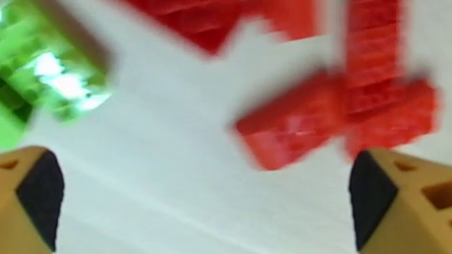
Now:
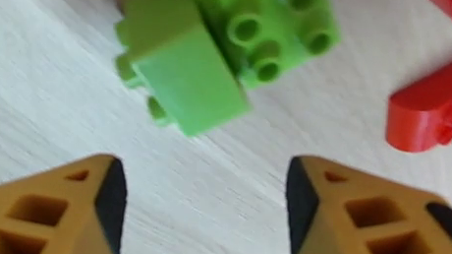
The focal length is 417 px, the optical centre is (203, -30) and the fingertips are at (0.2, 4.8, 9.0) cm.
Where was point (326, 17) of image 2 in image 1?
[86, 79]
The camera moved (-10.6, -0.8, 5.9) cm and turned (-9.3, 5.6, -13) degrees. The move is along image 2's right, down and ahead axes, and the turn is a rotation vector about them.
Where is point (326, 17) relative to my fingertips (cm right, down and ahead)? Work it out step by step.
Match in image 1: (86, 79)
Lens distortion: small
With the camera's turn undone = (86, 79) rotated by (9.3, -5.6, 13) degrees = (30, -22)
Disparity in x = 30 - 326 = -296 px
Pixels from centre = 30 - 203 = -173 px
Depth = (focal length × move right - pixels from centre × move ahead) / disparity = (417 × (-10.6) - (-173) × 5.9) / (-296) = (-4420.2 - (-1020.7)) / (-296) = -3399.5 / (-296) = 11.5 cm
Right of the camera = (x - centre x) × depth / focal length = (326 - 203) × 11.5 / 417 = 3.4 cm
Down from the camera = (y - centre y) × depth / focal length = (17 - (-30)) × 11.5 / 417 = 1.3 cm
From the fingertips = (right, down, depth) - fingertips = (3.4, 1.3, 11.5) - (0.2, 4.8, 9.0) = (3.2, -3.5, 2.5) cm
Is that point where the fingertips would close? no
